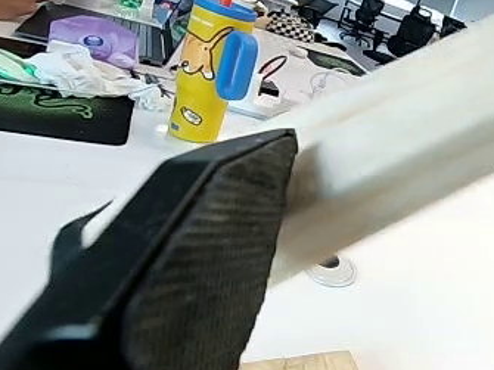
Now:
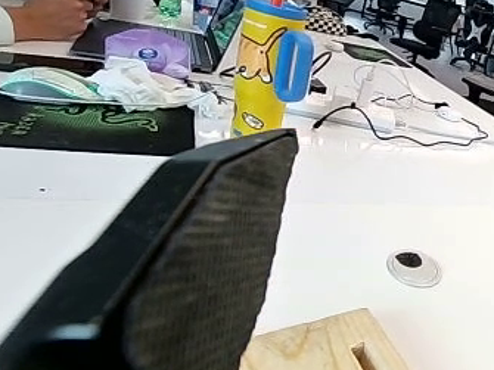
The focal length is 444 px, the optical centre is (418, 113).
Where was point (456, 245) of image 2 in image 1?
[377, 250]
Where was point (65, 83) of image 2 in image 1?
[1, 63]
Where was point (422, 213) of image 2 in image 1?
hidden
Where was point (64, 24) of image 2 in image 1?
[12, 4]
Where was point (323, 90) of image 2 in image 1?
[276, 93]
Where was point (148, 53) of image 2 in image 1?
[93, 41]
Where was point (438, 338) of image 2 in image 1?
[337, 334]
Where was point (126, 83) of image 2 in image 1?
[65, 68]
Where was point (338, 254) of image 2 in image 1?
hidden
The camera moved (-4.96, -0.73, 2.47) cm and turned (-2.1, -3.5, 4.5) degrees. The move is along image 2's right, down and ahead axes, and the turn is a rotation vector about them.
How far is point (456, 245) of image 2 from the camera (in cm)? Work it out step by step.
Match in image 1: (377, 250)
Lens distortion: small
Corrected for the turn = (377, 250) rotated by (2.1, 3.5, -4.5) degrees = (415, 234)
Parallax in x = 415 - 456 = -41 px
Pixels from centre = 415 - 418 = -3 px
Depth = (focal length * move right - pixels from centre * move ahead) / parallax = (444 * (-4.96) - (-3) * 2.47) / (-41) = (-2202.24 - (-7.41)) / (-41) = -2194.83 / (-41) = 53.5 cm
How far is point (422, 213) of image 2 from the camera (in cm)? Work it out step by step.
Match in image 1: hidden, so can't triangulate
Depth by eye ≈ 59.0 cm
